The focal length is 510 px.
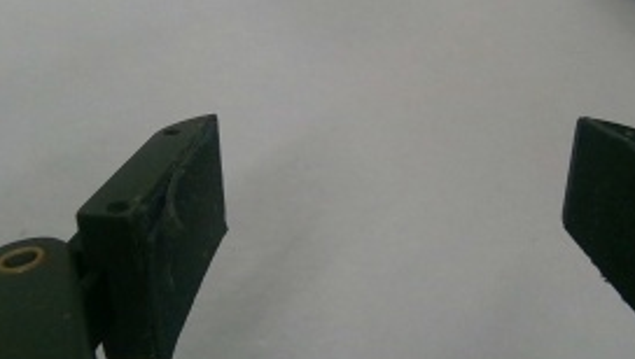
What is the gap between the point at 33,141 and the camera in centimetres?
15.9

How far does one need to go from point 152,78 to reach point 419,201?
10.9 centimetres

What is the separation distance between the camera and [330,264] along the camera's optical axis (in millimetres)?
171

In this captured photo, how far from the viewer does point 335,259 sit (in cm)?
17.2

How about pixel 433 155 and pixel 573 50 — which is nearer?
pixel 433 155

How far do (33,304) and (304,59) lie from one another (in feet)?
0.55

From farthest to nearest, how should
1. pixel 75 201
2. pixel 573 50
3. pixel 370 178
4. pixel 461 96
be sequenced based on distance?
1. pixel 573 50
2. pixel 461 96
3. pixel 370 178
4. pixel 75 201

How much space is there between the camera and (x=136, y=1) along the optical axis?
0.20m

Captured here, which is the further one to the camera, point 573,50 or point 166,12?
point 573,50

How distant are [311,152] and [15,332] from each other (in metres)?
0.14

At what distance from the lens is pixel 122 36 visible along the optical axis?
0.19 m

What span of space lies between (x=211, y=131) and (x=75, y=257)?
3.4 cm

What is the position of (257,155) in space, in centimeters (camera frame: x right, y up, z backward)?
(-2.1, 0.9, -18.2)

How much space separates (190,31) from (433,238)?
4.87 inches

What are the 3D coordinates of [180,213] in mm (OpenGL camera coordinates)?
(-21, -5, -80)

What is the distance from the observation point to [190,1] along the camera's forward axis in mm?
207

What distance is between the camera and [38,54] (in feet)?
0.57

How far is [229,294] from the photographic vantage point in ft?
0.51

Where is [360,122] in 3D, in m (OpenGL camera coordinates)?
(0.018, 0.023, -0.205)

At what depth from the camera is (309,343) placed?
0.511 feet

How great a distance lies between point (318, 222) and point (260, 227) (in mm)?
21

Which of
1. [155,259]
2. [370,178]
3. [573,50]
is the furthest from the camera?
[573,50]

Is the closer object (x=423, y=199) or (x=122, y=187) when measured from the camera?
(x=122, y=187)
